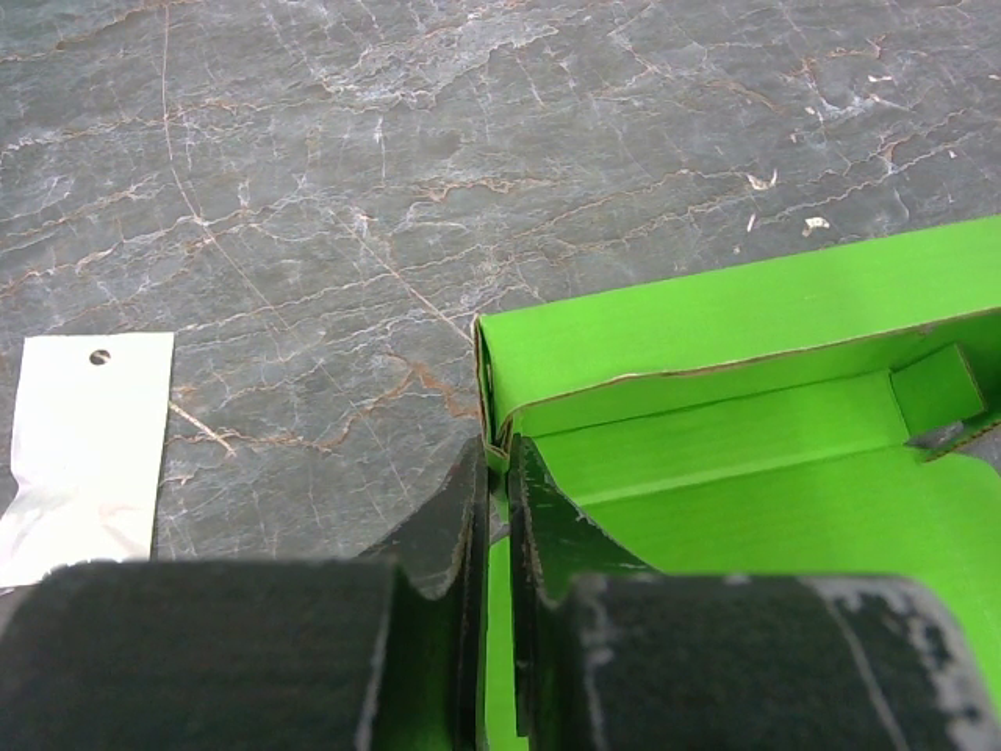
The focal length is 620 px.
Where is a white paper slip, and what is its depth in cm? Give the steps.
Pixel: (91, 391)
Opposite edges: (12, 451), (157, 468)
Apparent size = √((157 - 12)² + (468 - 451)²) = 146 px
True size ≈ 4.7 cm
Depth = focal length × true size / apparent size = 620 × 4.7 / 146 = 20.0 cm
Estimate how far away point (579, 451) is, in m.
0.185
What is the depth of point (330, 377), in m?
0.197
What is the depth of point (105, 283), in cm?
21.0
